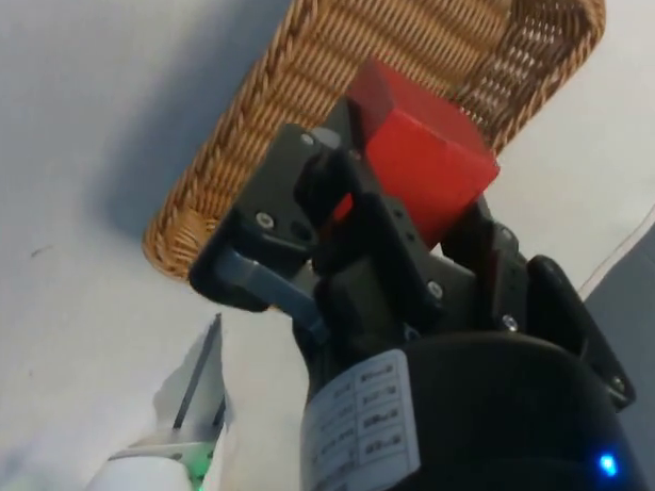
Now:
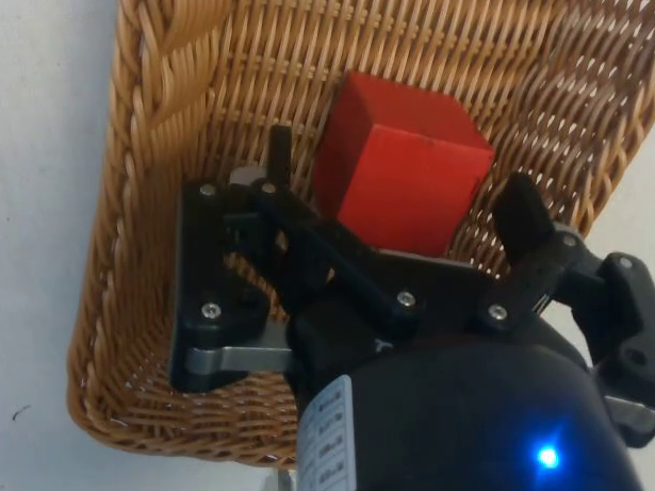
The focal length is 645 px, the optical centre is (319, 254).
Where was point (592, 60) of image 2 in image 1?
[497, 85]
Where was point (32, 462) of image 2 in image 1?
[26, 296]
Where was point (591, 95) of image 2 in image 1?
[494, 105]
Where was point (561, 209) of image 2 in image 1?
hidden
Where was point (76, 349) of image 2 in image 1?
[172, 193]
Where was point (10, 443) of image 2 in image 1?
[16, 276]
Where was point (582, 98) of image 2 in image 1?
[488, 105]
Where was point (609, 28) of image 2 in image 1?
[510, 70]
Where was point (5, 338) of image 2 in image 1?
[60, 185]
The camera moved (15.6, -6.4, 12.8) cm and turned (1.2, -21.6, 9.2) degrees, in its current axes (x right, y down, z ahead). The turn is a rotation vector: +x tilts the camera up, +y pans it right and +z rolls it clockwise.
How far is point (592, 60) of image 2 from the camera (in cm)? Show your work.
Same point in image 1: (497, 85)
Lens distortion: small
With the camera's turn undone = (497, 85) rotated by (-1.2, 21.6, -9.2) degrees = (764, 15)
Parallax in x = 764 - 592 = 172 px
Pixels from centre = 764 - 319 = 445 px
Depth = (focal length × move right - pixels from centre × move ahead) / parallax = (645 × 15.6 - 445 × 12.8) / 172 = (10062 - 5696) / 172 = 4366 / 172 = 25.4 cm
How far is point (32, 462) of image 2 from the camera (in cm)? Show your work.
Same point in image 1: (26, 296)
Lens distortion: small
With the camera's turn undone = (26, 296) rotated by (-1.2, 21.6, -9.2) degrees = (296, 329)
Parallax in x = 296 - 32 = 264 px
Pixels from centre = 296 - 319 = -23 px
Depth = (focal length × move right - pixels from centre × move ahead) / parallax = (645 × 15.6 - (-23) × 12.8) / 264 = (10062 - (-294.4)) / 264 = 10356.4 / 264 = 39.2 cm
